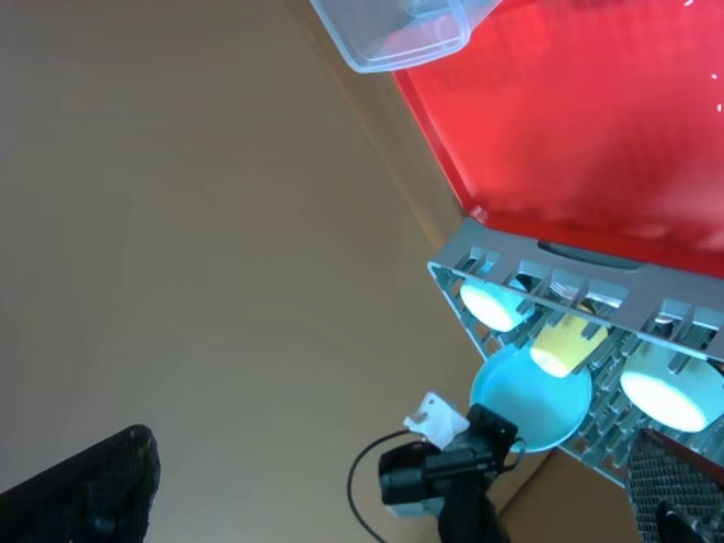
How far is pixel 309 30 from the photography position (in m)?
0.720

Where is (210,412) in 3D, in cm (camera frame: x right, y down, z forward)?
(-23.7, 22.2, 78.5)

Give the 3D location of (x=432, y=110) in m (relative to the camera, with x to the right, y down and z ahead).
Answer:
(0.092, -0.209, 0.631)

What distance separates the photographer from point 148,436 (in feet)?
0.311

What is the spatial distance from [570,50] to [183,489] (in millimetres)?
804

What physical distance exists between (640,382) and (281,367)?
53.9cm

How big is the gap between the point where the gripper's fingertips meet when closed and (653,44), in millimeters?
398

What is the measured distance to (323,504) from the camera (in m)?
0.938

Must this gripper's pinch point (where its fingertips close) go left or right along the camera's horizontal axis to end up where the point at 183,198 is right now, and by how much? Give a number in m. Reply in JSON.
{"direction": "left", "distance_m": 0.254}

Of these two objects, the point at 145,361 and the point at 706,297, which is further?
the point at 145,361

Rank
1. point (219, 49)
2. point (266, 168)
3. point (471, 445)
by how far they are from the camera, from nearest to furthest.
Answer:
point (471, 445) < point (219, 49) < point (266, 168)

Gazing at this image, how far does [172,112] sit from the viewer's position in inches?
26.28

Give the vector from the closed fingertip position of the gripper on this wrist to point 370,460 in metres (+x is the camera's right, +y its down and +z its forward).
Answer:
(0.012, 0.340, 0.875)

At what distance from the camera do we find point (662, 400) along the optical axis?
52.4 cm

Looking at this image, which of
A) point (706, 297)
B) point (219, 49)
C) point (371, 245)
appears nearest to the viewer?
point (706, 297)

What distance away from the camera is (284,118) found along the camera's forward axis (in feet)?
2.441

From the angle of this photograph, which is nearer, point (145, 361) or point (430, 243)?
point (145, 361)

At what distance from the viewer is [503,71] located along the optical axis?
0.490m

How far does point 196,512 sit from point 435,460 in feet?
1.583

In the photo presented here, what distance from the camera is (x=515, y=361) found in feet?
2.483

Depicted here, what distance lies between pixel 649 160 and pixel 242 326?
60.1 cm

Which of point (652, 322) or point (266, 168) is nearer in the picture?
point (652, 322)

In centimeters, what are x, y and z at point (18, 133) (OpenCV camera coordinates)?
(-40.2, -16.2, 59.5)

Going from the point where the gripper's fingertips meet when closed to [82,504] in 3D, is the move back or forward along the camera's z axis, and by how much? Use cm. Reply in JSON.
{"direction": "back", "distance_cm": 1.9}

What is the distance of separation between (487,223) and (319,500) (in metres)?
0.612

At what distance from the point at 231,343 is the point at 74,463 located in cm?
72.5

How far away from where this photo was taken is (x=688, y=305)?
1.475 ft
